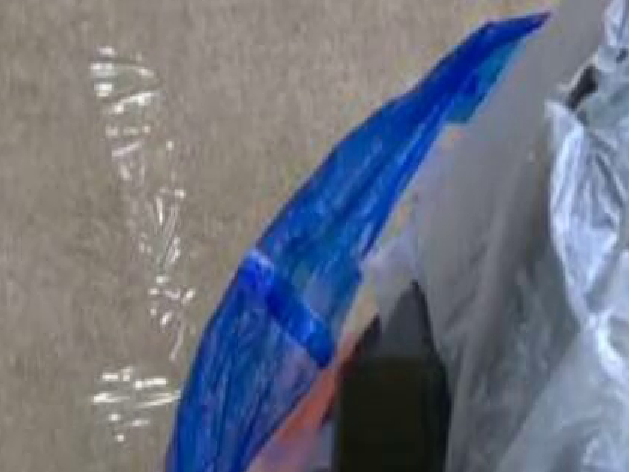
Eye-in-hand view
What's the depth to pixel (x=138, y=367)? 43 cm
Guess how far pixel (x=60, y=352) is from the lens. 42 cm
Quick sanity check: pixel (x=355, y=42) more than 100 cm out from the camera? no
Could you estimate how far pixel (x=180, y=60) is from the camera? 52 cm
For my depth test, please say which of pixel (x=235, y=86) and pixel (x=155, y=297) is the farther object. pixel (x=235, y=86)
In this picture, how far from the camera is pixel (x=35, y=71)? 48 cm
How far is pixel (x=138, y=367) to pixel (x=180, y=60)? 17 cm
